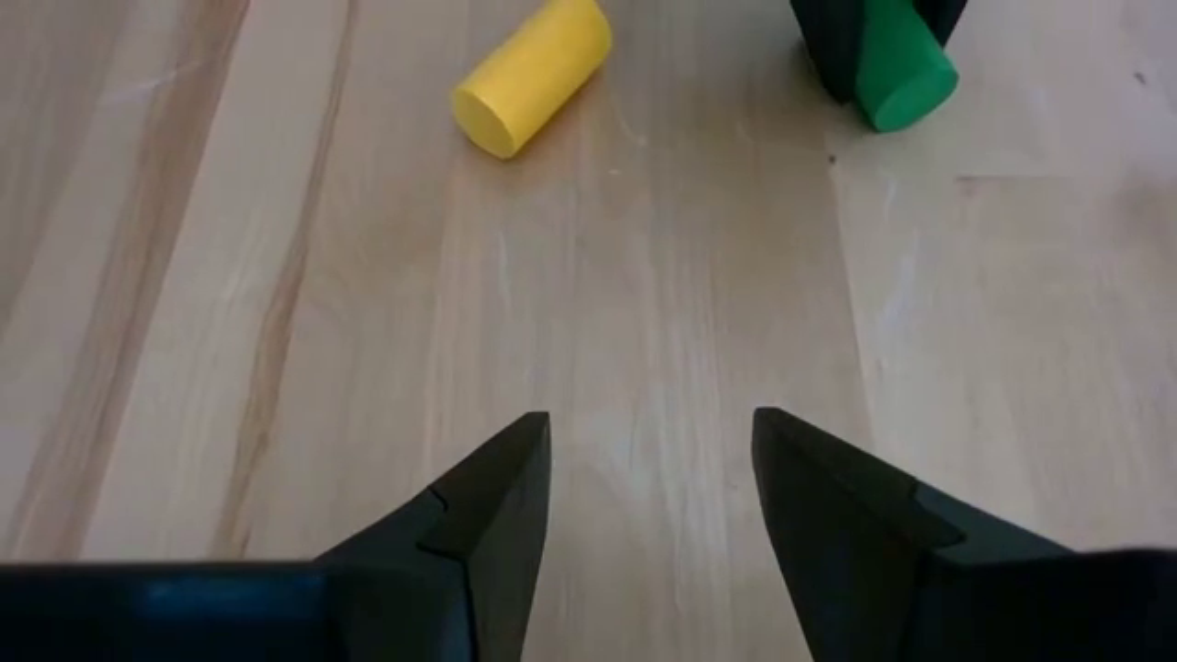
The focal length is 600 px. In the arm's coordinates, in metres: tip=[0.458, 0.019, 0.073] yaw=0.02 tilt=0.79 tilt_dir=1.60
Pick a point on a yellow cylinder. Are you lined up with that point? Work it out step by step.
Yellow cylinder: at (541, 65)
Where the gripper would land if it went straight down: (630, 503)
Error right in the picture ~ -0.028 m
Error up in the picture ~ 0.143 m
Picture right, in the arm's axes = (cos(yaw), sin(yaw)) = (cos(0.02), sin(0.02)) = (1.000, 0.020)
Picture up, in the arm's axes = (-sin(yaw), cos(yaw)) = (-0.020, 1.000)
Move = error right * picture right + error up * picture up = -0.028 * (1.000, 0.020) + 0.143 * (-0.020, 1.000) = (-0.031, 0.142) m
Target = tip + move = (0.458, 0.019) + (-0.031, 0.142) = (0.427, 0.161) m
Distance to move = sqrt((-0.031)**2 + 0.142**2) = 0.145 m
Lined up (within 0.02 m)? 0.145 >= 0.02, so no
